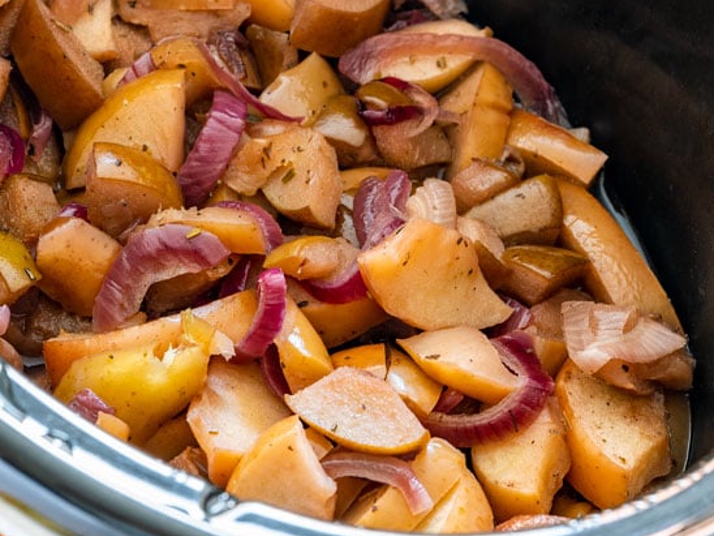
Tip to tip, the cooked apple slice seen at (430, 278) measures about 1.6 inches.
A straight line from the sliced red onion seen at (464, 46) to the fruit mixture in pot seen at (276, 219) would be 3.0 inches long.
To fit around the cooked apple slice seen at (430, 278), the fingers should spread 1.0 inches.
